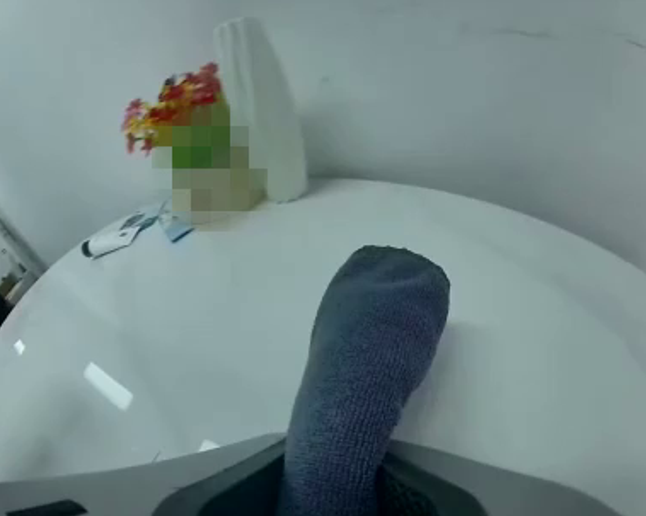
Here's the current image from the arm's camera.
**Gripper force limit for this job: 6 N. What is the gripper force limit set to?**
6 N

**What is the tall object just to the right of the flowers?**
A white vase

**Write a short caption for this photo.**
Gripper at a glossy white tabletop

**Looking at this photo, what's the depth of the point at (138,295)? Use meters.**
about 0.257 meters

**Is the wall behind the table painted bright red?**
No, it's a pale whitish colour.

